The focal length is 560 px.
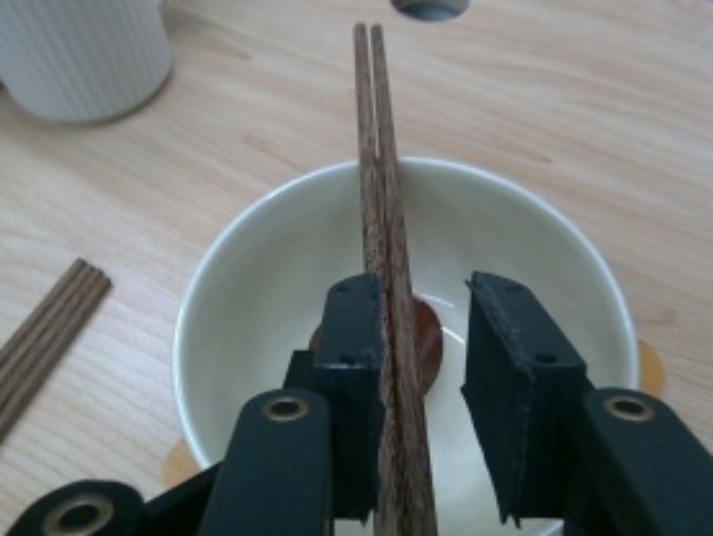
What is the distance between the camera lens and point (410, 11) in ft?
1.15

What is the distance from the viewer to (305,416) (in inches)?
2.71

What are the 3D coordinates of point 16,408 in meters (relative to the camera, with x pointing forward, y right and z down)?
(0.208, -0.125, 0.052)

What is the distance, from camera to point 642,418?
6.7cm

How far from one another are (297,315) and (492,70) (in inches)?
7.76

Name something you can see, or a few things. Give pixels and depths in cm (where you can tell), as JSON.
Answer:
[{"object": "small white bowl", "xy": [230, 310], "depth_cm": 16.8}, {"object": "coaster", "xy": [649, 362]}]

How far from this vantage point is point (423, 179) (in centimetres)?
18.1

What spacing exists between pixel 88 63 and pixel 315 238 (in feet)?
0.53

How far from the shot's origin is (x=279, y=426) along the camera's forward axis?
6.6 centimetres

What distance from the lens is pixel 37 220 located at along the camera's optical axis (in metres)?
0.26

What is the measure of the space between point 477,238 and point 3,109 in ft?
0.88

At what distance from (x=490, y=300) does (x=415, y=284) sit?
0.369 ft

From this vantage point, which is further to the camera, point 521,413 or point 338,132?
point 338,132

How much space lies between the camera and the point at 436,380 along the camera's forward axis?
0.651 ft

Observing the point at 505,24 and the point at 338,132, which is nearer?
the point at 338,132

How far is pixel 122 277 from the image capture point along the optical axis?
24.3cm

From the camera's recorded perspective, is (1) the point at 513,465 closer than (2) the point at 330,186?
Yes

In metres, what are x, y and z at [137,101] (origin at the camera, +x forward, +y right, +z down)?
(0.296, -0.113, -0.086)
